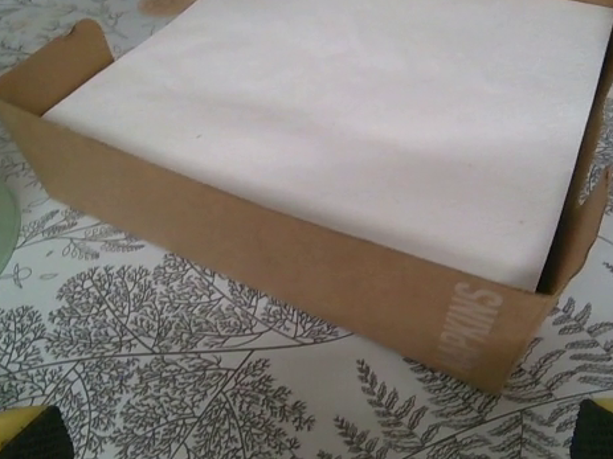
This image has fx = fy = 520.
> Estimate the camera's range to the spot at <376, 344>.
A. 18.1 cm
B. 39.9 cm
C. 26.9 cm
A
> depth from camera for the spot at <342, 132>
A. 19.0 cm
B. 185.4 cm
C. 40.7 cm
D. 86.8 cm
A
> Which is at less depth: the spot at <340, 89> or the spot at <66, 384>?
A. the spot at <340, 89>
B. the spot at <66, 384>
B
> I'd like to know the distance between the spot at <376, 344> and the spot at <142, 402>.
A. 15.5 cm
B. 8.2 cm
B
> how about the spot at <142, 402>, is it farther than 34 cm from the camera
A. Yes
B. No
B
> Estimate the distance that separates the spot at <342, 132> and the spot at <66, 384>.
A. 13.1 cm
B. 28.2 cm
A
